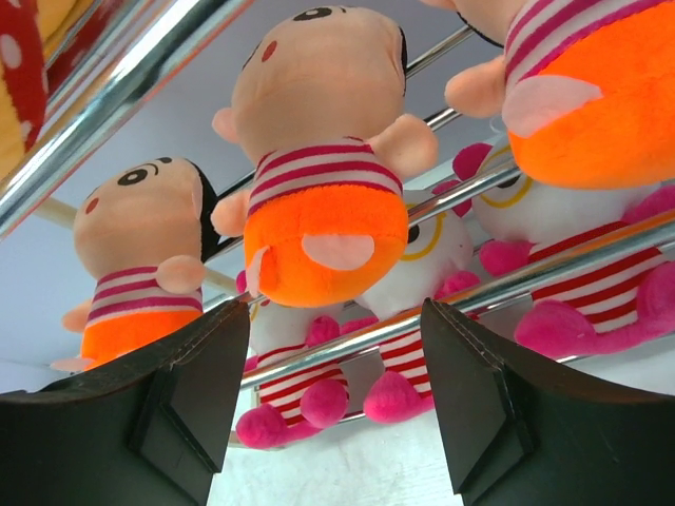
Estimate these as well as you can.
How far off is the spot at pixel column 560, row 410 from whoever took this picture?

0.055 m

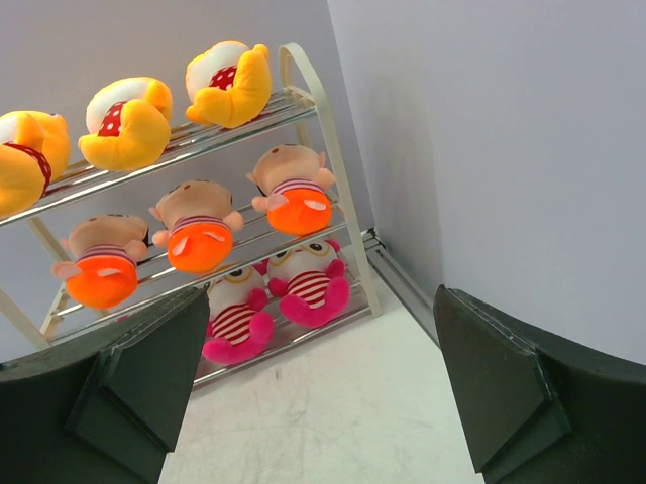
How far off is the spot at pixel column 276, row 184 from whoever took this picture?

0.567 m

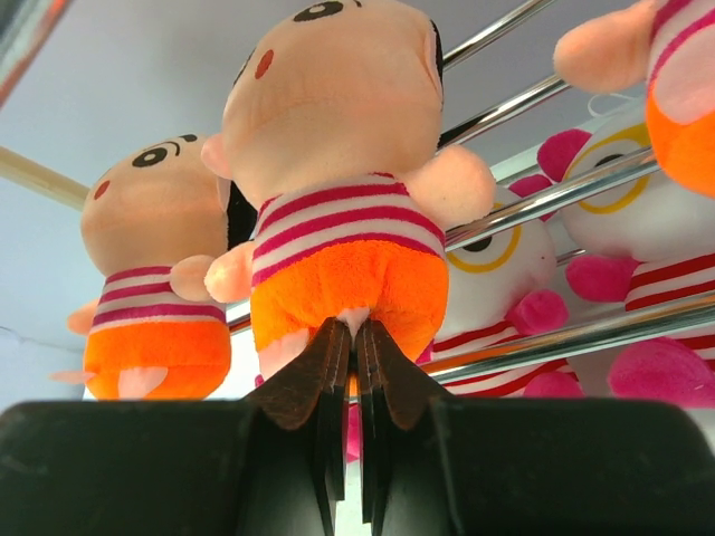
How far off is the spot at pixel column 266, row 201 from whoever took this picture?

0.181 m

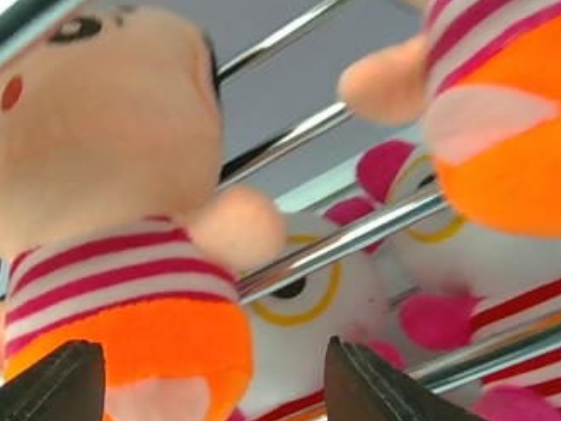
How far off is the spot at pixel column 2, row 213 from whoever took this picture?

0.215 m

